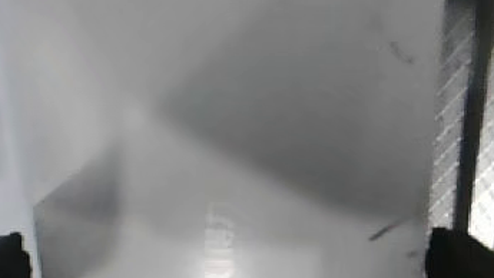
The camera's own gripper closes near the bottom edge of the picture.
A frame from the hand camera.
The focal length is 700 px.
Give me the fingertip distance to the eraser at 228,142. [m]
Straight-line range from the fingertips to the eraser at 228,142: 0.032 metres.
